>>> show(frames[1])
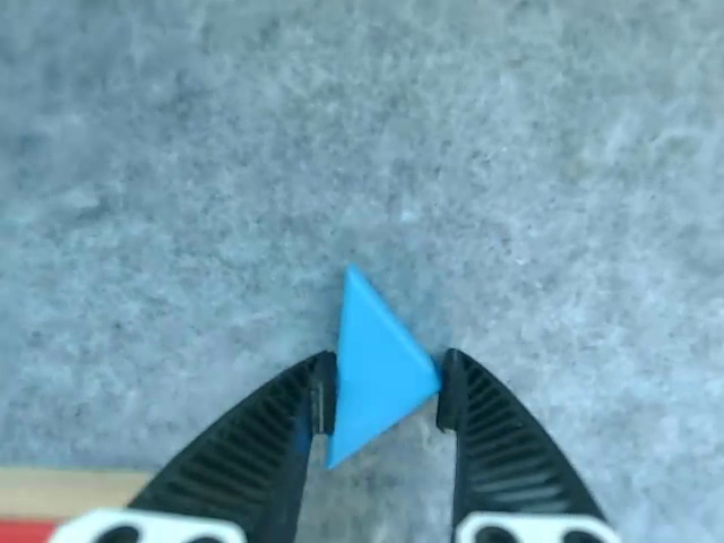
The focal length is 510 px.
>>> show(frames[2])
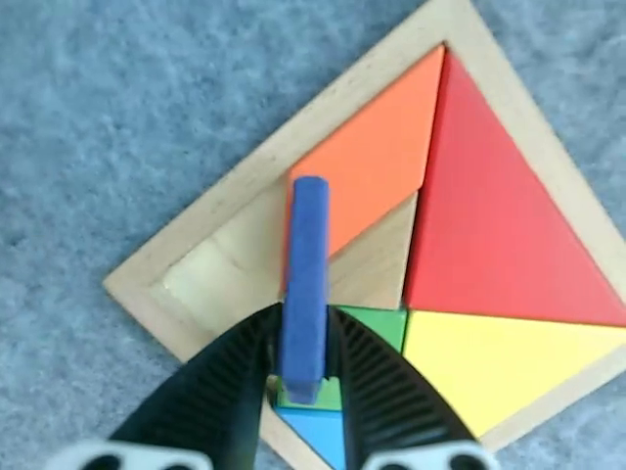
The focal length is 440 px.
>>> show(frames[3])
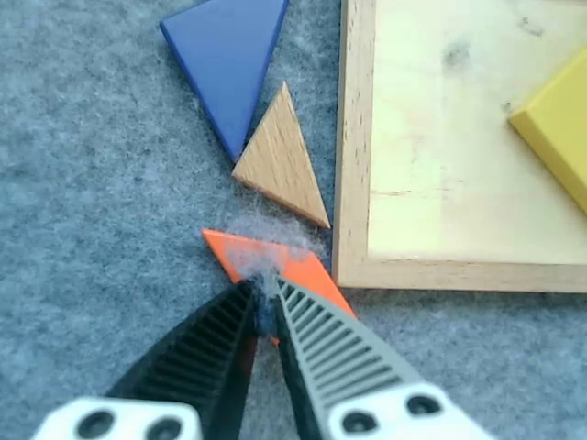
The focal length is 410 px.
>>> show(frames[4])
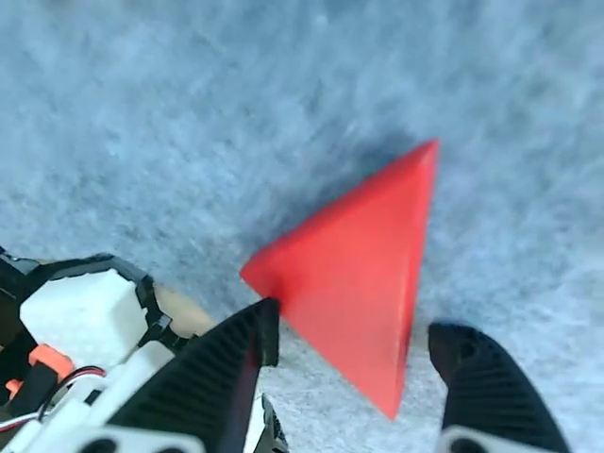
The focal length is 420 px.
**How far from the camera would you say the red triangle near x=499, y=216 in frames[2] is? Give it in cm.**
11.8 cm.

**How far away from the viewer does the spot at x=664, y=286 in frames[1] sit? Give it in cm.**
11.6 cm.

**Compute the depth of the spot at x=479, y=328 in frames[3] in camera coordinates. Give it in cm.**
14.0 cm.

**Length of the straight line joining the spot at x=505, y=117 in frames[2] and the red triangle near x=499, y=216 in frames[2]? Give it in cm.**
2.5 cm.

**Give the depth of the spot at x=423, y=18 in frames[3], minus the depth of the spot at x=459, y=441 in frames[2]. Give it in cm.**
6.3 cm.

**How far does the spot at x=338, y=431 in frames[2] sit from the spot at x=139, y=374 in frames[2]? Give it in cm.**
6.5 cm.

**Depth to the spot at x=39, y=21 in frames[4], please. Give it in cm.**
9.7 cm.

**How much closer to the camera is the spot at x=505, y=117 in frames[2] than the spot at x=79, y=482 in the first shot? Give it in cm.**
2.2 cm.

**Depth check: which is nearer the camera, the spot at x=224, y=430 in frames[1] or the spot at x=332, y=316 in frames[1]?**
The spot at x=224, y=430 in frames[1].

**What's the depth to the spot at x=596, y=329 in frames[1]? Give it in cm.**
11.9 cm.

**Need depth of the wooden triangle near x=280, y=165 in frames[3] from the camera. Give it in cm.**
12.5 cm.

